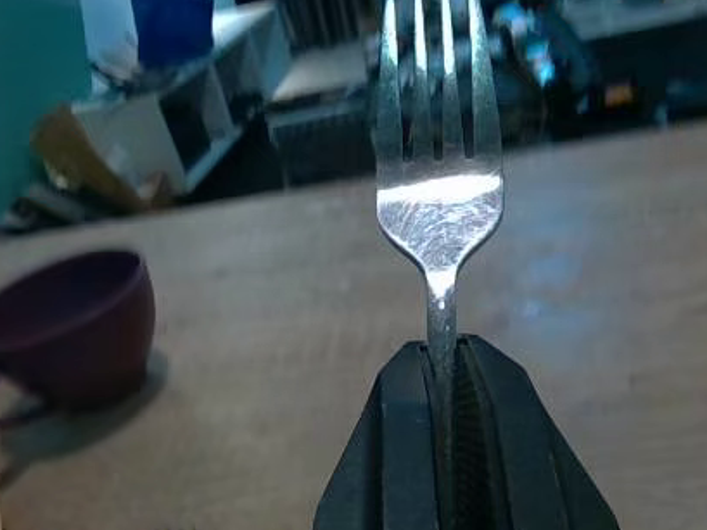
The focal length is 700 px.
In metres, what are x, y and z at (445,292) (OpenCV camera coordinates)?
(0.015, 0.005, 0.117)

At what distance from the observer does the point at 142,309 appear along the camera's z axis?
35.4 cm

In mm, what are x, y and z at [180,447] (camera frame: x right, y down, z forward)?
(-77, 81, 313)

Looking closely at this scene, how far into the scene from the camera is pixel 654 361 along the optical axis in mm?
283

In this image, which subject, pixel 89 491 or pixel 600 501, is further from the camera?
pixel 89 491

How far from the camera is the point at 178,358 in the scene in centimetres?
37.6

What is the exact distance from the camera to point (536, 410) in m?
0.084

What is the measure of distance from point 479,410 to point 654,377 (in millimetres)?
220

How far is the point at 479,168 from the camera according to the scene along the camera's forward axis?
132 mm

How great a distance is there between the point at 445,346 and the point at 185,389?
0.888 ft

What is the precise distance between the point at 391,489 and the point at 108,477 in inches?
10.54

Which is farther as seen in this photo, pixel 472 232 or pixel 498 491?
pixel 472 232

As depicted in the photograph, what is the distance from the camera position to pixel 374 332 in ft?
1.160

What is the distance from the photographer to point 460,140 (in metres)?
0.133

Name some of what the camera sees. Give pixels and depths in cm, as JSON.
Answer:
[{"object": "fork", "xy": [438, 194], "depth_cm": 13.1}]

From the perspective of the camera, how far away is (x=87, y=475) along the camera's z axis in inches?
12.29

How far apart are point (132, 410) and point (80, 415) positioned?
0.029 meters

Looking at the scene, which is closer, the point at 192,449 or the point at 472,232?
the point at 472,232
